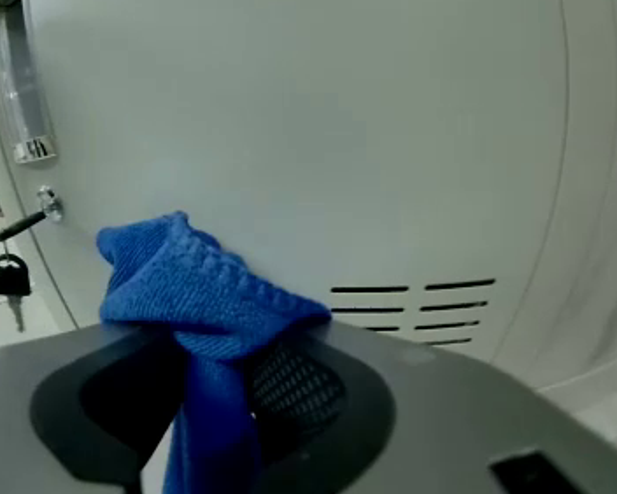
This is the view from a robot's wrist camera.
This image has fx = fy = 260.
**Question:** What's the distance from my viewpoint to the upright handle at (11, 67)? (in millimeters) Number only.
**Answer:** 53

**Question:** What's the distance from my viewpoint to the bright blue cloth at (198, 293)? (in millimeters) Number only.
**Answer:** 82

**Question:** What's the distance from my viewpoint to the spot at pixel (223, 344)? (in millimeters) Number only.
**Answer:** 87

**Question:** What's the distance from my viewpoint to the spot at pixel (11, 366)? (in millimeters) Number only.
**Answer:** 40

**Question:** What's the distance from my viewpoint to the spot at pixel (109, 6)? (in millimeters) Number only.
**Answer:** 50

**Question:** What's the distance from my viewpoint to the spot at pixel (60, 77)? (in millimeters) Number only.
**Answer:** 61

